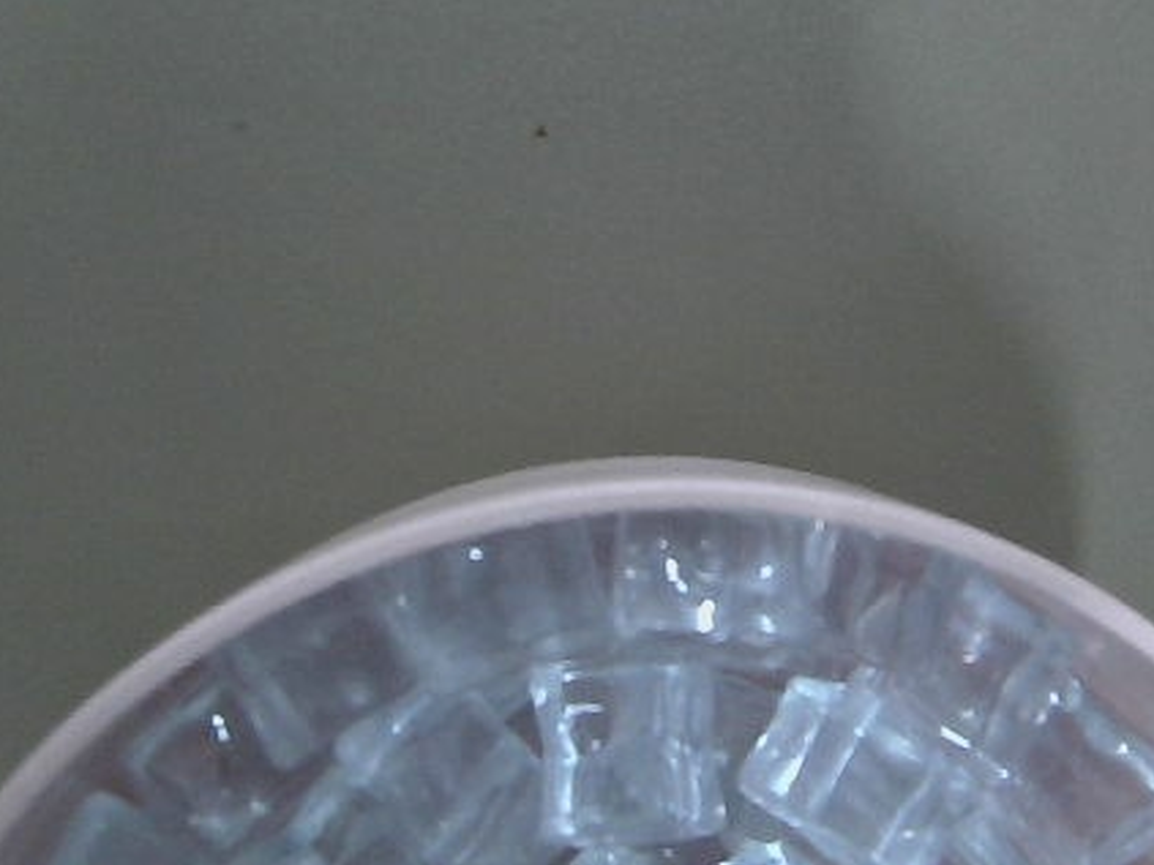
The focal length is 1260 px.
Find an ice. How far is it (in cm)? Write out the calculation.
Location: (626, 727)
Opposite edges: (543, 759), (715, 744)
Apparent size = sqrt((715 - 543)**2 + (759 - 744)**2) = 173 px
Actual size ~ 2.4 cm
Depth = focal length * actual size / apparent size = 1260 * 2.4 / 173 = 17.5 cm
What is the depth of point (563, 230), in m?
0.244
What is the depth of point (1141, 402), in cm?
25.5
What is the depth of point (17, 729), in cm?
24.9
